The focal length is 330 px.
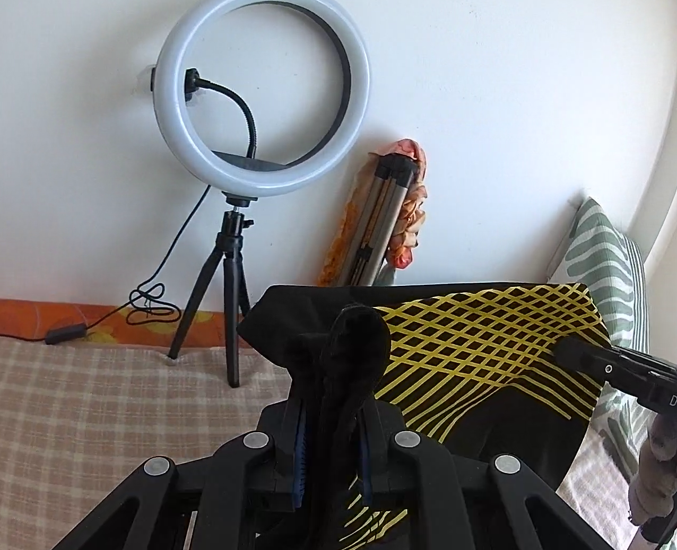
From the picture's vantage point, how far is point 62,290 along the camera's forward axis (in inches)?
14.57

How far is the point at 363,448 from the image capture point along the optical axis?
2.75 inches

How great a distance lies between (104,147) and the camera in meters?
0.301

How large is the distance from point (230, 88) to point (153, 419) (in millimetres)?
389

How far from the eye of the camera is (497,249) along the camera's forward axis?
0.637 metres

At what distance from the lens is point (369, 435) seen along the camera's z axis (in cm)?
7.3

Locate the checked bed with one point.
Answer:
(46, 418)

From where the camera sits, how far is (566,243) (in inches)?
27.63

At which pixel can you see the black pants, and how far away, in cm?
(470, 354), 15.3 cm

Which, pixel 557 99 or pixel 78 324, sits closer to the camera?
pixel 78 324

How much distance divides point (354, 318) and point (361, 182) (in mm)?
388

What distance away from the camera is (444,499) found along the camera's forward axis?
50 millimetres

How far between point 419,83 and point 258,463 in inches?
18.78

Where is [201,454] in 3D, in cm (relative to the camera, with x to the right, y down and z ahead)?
(-14.2, 18.5, 27.7)

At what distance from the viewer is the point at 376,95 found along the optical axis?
38.8 centimetres

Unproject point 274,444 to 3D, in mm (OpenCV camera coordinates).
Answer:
(-16, 42, 71)

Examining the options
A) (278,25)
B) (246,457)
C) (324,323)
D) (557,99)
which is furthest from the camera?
(557,99)

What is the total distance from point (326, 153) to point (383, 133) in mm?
106

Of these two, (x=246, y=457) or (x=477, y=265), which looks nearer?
(x=246, y=457)
